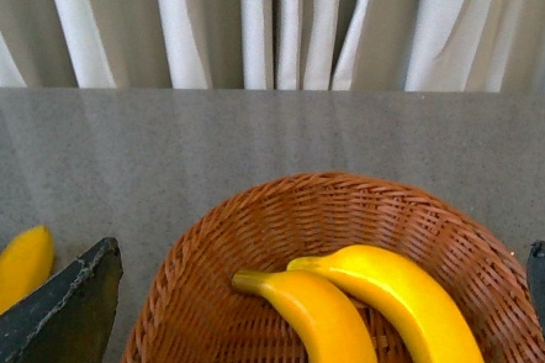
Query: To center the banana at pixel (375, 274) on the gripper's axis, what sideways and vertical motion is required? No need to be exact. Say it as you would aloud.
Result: Right by five centimetres, down by seventeen centimetres.
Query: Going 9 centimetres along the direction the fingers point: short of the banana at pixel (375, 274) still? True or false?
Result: True.
